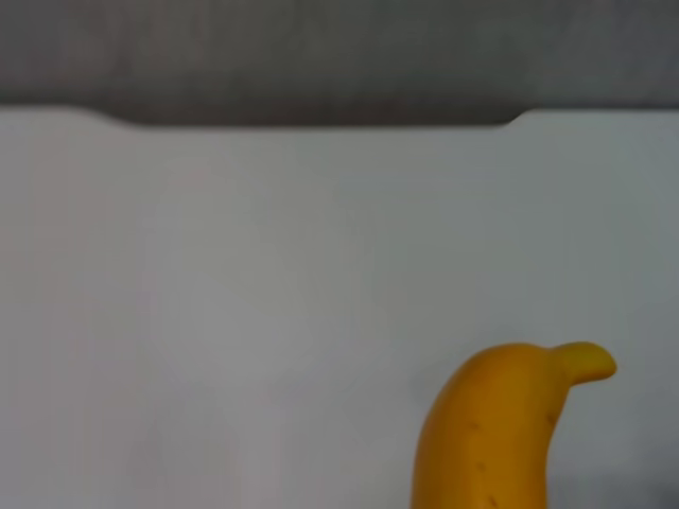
camera to the surface at (333,140) distance pls
Report lengths in m. A rough figure will do. 0.55
I need the actual distance from the surface at (45,444) to the surface at (400,182), not the on-screen one. Report lengths in m. A rough figure will do. 0.33
Which one is closer up, the surface at (45,444) or the surface at (362,98)? surface at (45,444)
I'm checking: the surface at (400,182) further than 0.7 meters from the camera? No.
When you look at this photo, can you tell me which of the two, the surface at (212,44) or the surface at (561,123), is positioned farther away from the camera that took it? surface at (561,123)
Estimate the camera's range to the surface at (505,126). Report lengths in m. A rough figure will do. 0.61
